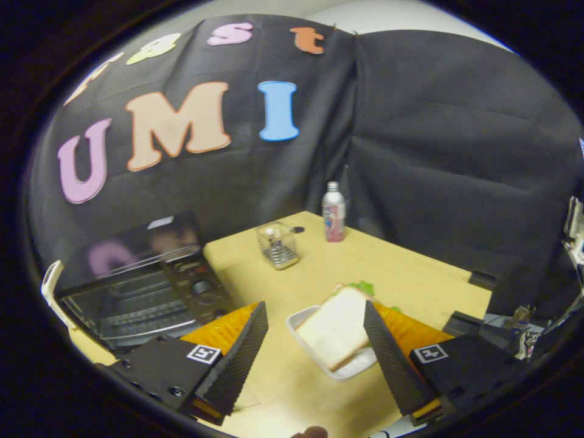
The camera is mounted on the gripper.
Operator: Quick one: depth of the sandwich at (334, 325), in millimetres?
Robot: 211 millimetres.
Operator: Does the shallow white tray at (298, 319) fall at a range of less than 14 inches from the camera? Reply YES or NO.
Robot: YES.
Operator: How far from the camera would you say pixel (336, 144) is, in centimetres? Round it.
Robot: 87 centimetres.
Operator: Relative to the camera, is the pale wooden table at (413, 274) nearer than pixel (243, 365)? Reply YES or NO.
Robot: NO.
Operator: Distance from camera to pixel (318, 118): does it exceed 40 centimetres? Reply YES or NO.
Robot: YES.
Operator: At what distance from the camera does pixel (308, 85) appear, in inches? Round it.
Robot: 27 inches.
